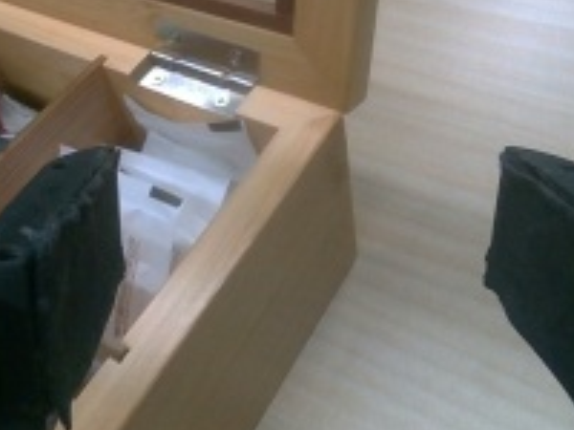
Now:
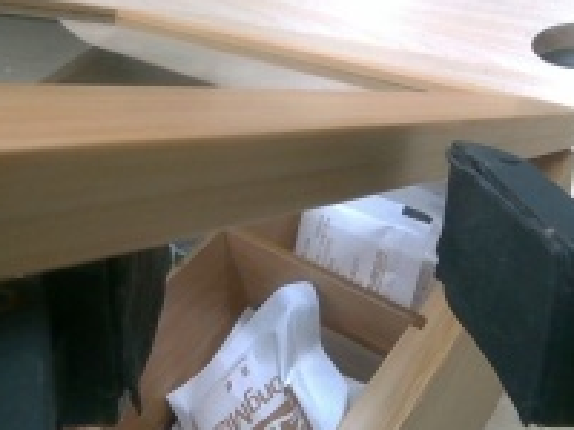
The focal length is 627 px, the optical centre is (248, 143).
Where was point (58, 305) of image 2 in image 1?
on the gripper
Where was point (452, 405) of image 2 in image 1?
[179, 429]
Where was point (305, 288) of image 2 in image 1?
hidden
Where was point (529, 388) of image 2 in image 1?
on the gripper
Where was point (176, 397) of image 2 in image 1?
out of view
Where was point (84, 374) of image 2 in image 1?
on the gripper
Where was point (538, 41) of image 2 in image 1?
out of view
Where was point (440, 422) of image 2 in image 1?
out of view
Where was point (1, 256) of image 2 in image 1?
on the gripper
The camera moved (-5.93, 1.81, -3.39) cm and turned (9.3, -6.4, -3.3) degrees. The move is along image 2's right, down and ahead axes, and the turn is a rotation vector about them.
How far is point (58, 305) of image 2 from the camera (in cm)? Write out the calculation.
Match in image 1: it moves with the camera, so can't triangulate
Depth: about 7.2 cm
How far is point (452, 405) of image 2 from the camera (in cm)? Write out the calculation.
Match in image 1: (179, 429)
Lens distortion: small
Without the rotation = (179, 429) rotated by (-9.3, 6.4, 3.3) degrees = (225, 557)
Parallax in x = 225 - 452 = -227 px
Pixels from centre = 225 - 248 = -23 px
Depth = (focal length * move right - pixels from centre * move ahead) / parallax = (627 * (-5.93) - (-23) * (-3.39)) / (-227) = (-3718.11 - 77.97) / (-227) = -3796.08 / (-227) = 16.7 cm
